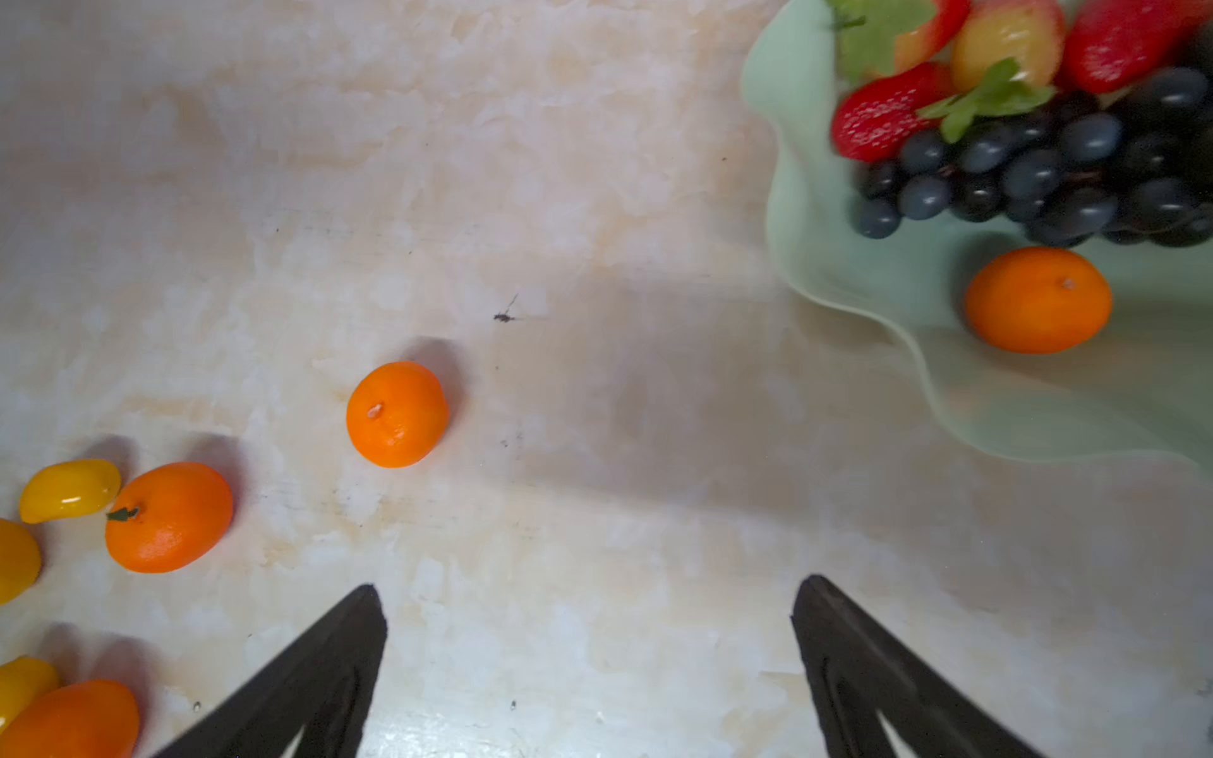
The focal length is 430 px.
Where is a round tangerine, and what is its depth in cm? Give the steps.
Pixel: (398, 414)
Opposite edges: (380, 366), (413, 464)
Apparent size = √((413 − 380)² + (464 − 366)²) = 103 px
Physical size ≈ 4.2 cm
Distance from the camera = focal length × physical size ÷ apparent size = 430 × 4.2 ÷ 103 = 17.5 cm
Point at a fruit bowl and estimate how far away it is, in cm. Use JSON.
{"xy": [1071, 419], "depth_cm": 12.9}
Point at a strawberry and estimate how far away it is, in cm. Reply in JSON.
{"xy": [878, 119], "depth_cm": 19.5}
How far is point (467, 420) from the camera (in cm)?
20.5
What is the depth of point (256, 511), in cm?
20.2
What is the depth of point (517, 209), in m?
0.230
